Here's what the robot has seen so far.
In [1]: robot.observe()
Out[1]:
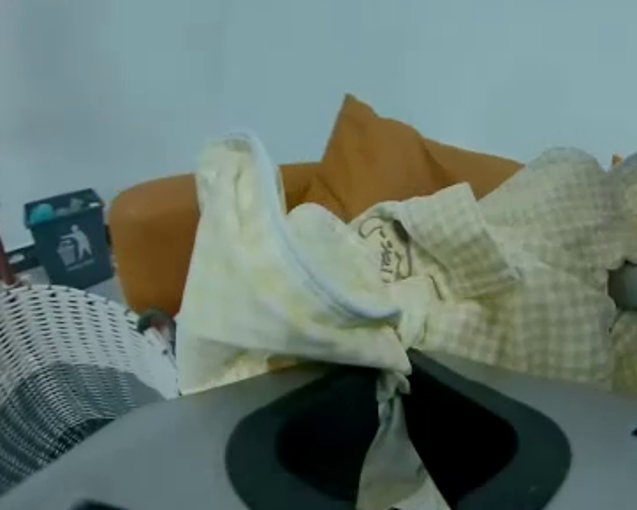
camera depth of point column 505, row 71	44.6 centimeters.
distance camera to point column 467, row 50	48.1 centimeters.
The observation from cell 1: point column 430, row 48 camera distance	53.3 centimeters.
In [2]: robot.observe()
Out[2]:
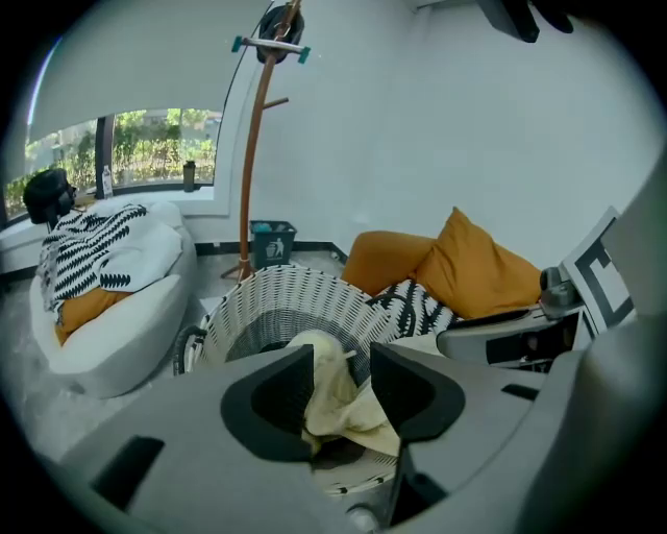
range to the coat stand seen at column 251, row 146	41.4 centimeters.
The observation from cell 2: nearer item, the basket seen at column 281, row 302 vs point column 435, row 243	The basket seen at column 281, row 302.
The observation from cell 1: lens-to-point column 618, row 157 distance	32.4 centimeters.
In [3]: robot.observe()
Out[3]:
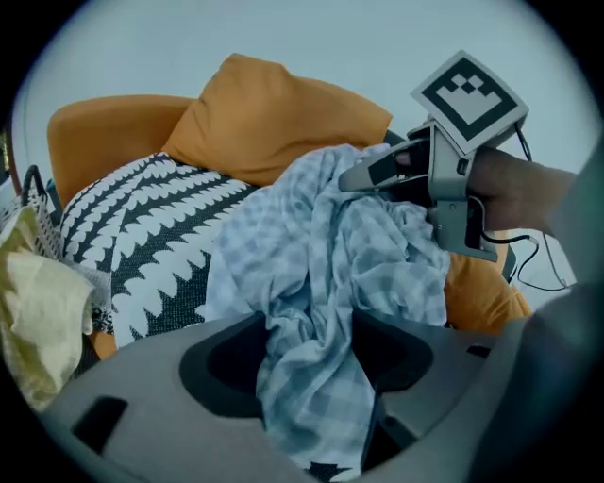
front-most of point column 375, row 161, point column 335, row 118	Point column 375, row 161.
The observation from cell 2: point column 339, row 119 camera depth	81.9 centimeters.
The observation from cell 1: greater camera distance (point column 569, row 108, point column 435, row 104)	Point column 435, row 104.
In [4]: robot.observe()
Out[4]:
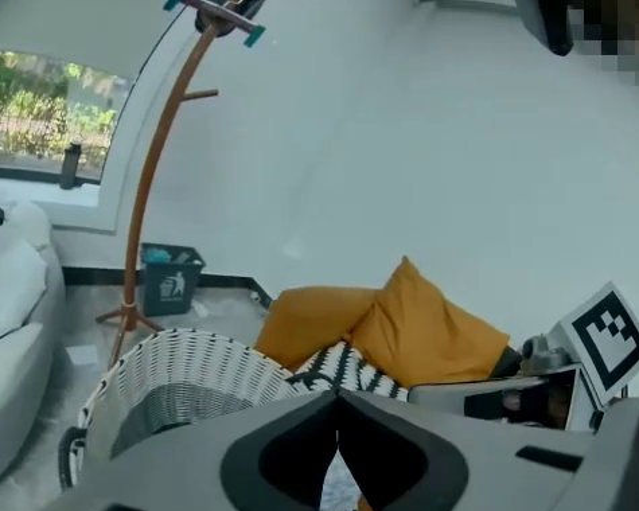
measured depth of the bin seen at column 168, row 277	73.7 centimeters.
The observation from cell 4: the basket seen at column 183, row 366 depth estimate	34.5 centimeters.
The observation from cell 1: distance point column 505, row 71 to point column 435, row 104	20.2 centimeters.
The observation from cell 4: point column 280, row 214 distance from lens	121.6 centimeters.
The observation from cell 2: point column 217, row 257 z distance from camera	90.6 centimeters.
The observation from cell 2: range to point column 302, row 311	45.0 centimeters.
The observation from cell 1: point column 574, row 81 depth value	35.3 centimeters.
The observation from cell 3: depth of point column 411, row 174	10.3 centimeters.
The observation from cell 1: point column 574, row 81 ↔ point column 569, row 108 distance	6.8 centimeters.
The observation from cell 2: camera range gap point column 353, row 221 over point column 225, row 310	96.3 centimeters.
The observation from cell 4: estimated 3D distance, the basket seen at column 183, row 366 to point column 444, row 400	46.5 centimeters.
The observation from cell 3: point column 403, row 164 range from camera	10.3 centimeters.
